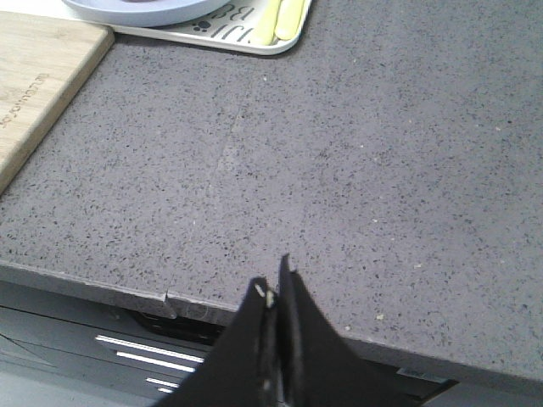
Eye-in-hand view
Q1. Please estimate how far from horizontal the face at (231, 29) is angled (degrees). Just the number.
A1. 0

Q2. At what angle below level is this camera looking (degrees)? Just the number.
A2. 56

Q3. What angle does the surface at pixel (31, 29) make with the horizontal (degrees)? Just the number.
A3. 1

